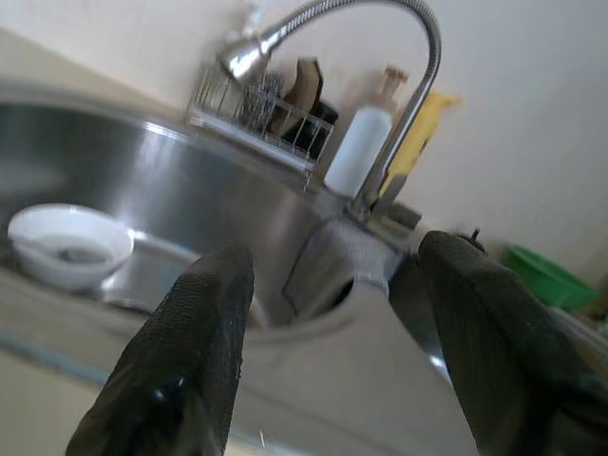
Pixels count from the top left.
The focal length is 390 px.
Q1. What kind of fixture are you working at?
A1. I am at a stainless steel sink set against a pale wall.

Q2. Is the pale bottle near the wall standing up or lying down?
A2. The pale bottle is standing upright.

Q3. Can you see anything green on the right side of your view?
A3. Yes, there is a green bowl-shaped container on the right.

Q4. Depth estimate for the bowl near <66, 245>, please. (Unit: mm) Leave out the unit.
A4. 448

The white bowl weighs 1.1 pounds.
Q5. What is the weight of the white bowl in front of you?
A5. 1.1 pounds

Q6. At what distance from the camera does the spot at pixel <460, 87> appear, in mm? Leave out the unit.
A6. 576

